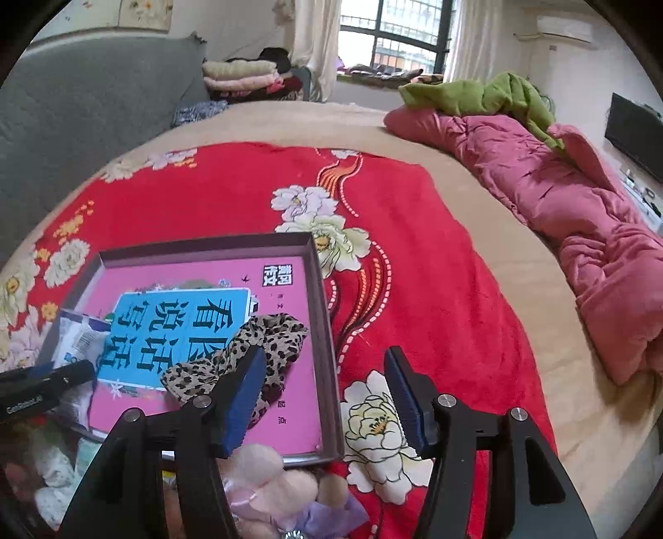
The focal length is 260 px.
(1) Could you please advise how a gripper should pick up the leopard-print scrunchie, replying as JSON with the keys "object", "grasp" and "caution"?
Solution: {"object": "leopard-print scrunchie", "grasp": "pinch a fold of the fabric gently and lift straight up", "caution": "avoid catching the edge of the box or the blue card beneath it"}
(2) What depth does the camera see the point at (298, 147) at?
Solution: The depth is 50.4 cm.
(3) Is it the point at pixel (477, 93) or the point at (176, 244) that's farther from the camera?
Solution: Looks like the point at pixel (477, 93).
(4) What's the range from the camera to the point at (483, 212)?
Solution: Depth: 45.6 cm.
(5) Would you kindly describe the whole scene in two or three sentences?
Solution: This is a bedroom seen from just behind a pair of black gripper fingers. Bedding in several colours is spread or bundled on the bed, with a stack of folded fabrics near the headboard. A barred window, pale curtains and a wall-mounted air conditioner are visible in the background.
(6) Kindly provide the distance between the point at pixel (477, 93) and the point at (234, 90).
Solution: Roughly 144.9 cm.
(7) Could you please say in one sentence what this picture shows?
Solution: A robot's gripper is over a bed with a red floral cloth, near a shallow dark-rimmed box with a pink interior that has a leopard-print scrunchie on it.
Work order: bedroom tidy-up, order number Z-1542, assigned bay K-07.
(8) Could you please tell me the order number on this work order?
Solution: Z-1542
